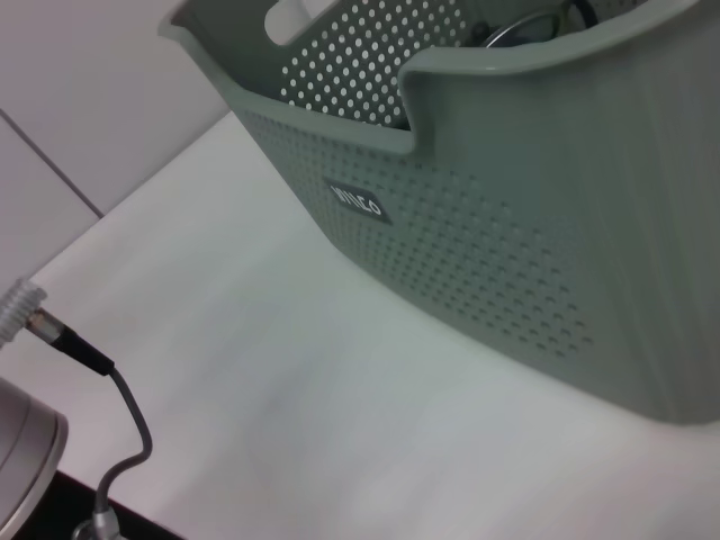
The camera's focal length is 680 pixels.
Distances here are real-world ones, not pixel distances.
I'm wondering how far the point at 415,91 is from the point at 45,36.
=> 624 mm
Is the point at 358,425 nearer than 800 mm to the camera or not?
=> yes
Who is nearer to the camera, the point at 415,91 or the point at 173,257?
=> the point at 415,91
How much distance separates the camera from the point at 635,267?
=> 220 mm
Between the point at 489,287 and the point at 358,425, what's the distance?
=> 130 mm
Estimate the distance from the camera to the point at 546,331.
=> 293 mm
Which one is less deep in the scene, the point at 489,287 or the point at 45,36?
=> the point at 489,287
